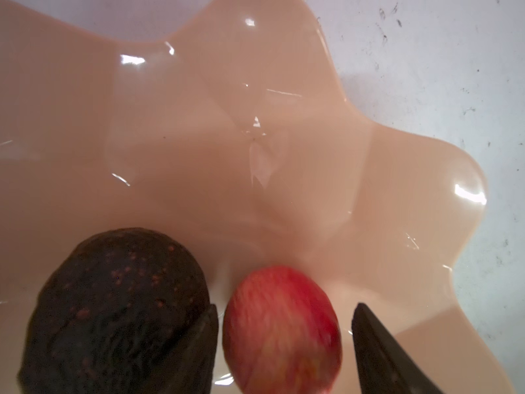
Prompt: is the robot's hand on the left or right of the wide peach-coloured faceted fruit bowl at (x=379, y=201) in this shot?
Response: left

Prompt: To bring the red apple to the wide peach-coloured faceted fruit bowl at (x=379, y=201), should the robot move it toward the left or the right side of the image?
Response: right

Prompt: If the gripper has to get closer to the wide peach-coloured faceted fruit bowl at (x=379, y=201), which way should it move vertically in the image, down or up?
Response: up

